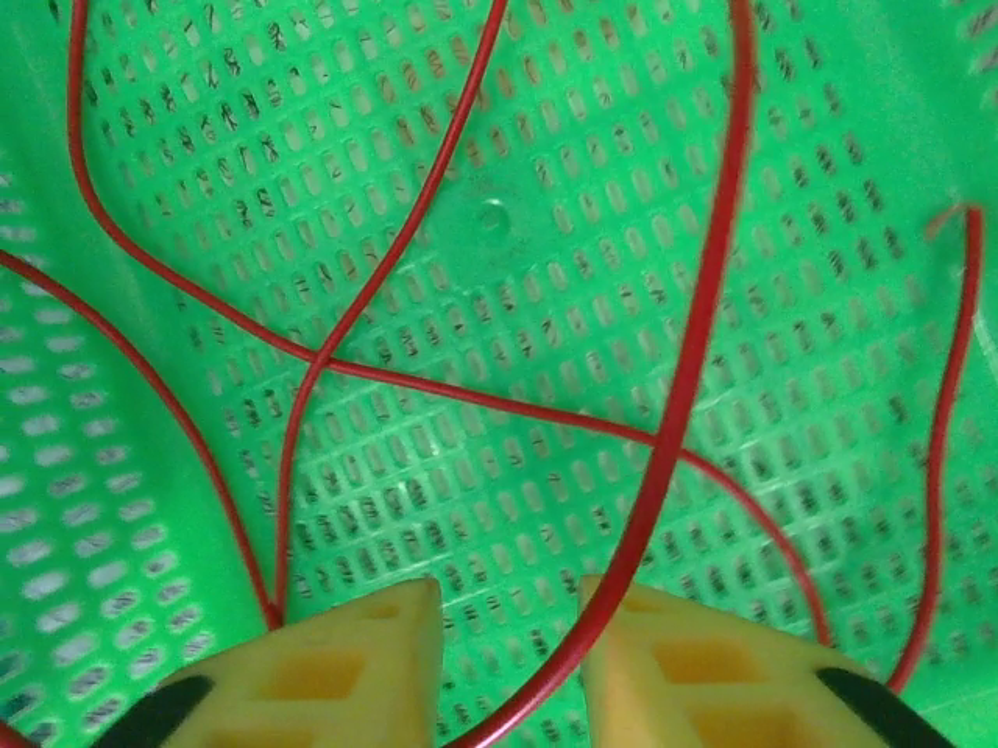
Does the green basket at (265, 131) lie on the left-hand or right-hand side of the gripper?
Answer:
Left
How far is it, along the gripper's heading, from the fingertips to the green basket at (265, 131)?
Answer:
3.7in
